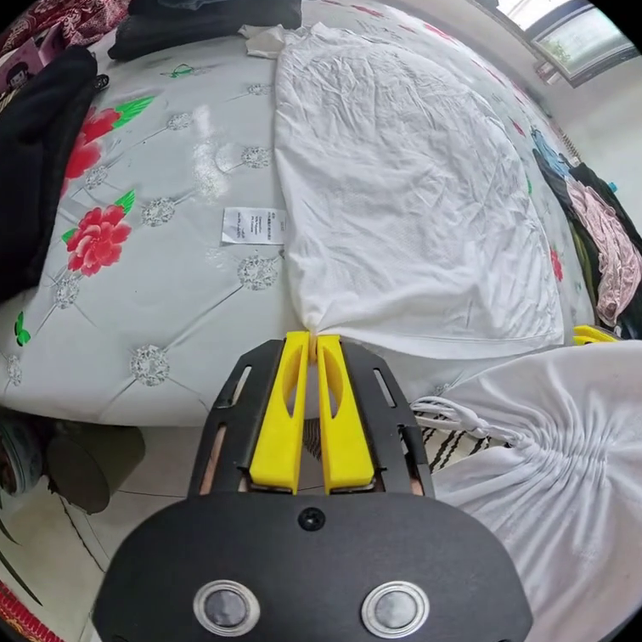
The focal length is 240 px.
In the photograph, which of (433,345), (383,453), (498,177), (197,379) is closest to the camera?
(383,453)

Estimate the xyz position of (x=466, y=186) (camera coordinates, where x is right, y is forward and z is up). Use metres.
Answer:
(0.232, 0.308, 0.217)

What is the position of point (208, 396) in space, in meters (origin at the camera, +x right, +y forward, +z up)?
(-0.092, 0.176, -0.061)

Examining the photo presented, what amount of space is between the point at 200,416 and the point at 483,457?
0.23 meters

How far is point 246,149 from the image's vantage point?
0.22 m

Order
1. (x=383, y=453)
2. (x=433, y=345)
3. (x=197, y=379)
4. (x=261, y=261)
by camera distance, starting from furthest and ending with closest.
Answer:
(x=433, y=345), (x=261, y=261), (x=197, y=379), (x=383, y=453)

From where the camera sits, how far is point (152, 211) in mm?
184

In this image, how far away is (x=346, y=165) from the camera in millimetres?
248

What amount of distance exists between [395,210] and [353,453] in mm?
268

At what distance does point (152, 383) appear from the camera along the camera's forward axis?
16.4 cm

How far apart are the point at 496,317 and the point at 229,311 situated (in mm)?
328

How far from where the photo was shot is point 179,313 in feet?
0.58

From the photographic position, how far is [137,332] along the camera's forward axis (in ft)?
0.54

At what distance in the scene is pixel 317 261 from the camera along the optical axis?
0.21m

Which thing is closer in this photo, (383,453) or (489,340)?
(383,453)

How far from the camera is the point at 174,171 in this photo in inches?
7.66

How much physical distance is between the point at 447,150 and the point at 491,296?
0.839 feet

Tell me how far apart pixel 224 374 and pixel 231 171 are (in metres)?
0.20

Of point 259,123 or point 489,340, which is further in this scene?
point 489,340

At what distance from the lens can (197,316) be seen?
0.18 meters

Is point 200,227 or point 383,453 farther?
point 200,227

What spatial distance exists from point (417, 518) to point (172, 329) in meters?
0.20

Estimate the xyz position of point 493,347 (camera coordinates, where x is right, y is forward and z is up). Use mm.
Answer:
(228, 266, -32)
